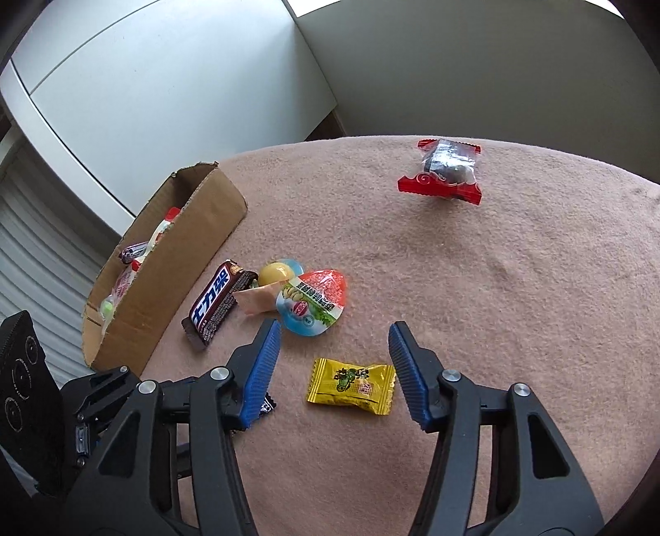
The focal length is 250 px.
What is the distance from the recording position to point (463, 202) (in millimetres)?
159

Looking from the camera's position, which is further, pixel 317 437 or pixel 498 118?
pixel 498 118

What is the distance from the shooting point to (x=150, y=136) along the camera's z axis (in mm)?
306

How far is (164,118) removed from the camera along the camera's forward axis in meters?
0.32

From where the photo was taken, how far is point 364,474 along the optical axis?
9.2cm

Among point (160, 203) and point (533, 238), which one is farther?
point (160, 203)

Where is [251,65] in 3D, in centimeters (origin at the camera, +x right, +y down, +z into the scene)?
(-17.3, -42.6, 41.4)

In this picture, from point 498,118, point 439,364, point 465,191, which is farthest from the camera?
point 498,118

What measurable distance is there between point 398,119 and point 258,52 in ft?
1.37

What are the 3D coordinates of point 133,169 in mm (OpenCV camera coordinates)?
(-318, -148, 298)

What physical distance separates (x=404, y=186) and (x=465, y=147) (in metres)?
0.06

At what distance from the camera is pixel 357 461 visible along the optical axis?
0.10m

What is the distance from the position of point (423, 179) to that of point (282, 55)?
1.905ft

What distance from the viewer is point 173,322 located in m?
0.21

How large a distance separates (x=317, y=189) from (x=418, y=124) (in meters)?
0.55

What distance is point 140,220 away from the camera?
286 millimetres

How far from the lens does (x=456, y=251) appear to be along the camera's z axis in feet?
0.47

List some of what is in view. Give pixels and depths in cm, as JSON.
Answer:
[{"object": "yellow ball sweet", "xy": [275, 273], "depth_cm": 17.2}, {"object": "cardboard box", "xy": [164, 264], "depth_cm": 19.5}, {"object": "pink cloth", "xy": [495, 288], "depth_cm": 12.0}, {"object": "red-edged bag", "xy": [444, 173], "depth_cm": 14.0}, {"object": "jelly cup", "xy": [313, 303], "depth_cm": 14.5}, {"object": "yellow candy", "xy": [351, 385], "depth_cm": 11.7}]
